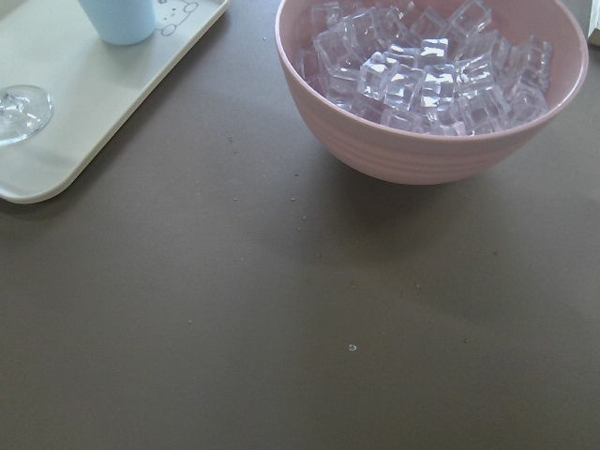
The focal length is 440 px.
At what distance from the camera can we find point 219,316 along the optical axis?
0.29 m

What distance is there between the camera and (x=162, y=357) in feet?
0.90

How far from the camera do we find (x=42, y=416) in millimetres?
255

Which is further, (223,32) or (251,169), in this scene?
(223,32)

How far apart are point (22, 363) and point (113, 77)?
261 millimetres

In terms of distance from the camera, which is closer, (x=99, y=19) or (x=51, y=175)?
(x=51, y=175)

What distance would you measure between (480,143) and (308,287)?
140mm

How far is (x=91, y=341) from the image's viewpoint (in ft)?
0.91

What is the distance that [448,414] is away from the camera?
25.4 cm

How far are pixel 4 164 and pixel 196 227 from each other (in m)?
0.17

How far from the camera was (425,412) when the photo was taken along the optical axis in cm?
25.5

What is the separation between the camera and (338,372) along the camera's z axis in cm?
26.7

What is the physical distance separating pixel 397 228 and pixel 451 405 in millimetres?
124

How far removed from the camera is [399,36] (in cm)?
34.5

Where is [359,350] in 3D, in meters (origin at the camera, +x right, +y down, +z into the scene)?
(0.037, 0.077, 0.275)

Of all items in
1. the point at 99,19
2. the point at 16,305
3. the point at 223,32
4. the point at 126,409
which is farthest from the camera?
the point at 223,32

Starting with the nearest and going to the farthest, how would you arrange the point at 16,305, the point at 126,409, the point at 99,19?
the point at 126,409, the point at 16,305, the point at 99,19

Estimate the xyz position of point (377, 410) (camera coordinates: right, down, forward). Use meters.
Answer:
(0.045, 0.107, 0.256)

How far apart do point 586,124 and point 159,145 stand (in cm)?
36.2

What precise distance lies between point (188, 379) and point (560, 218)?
28.6 cm

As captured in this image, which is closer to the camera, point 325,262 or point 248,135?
point 325,262

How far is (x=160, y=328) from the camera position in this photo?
283mm

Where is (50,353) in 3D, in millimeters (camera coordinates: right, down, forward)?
(-158, 80, 274)
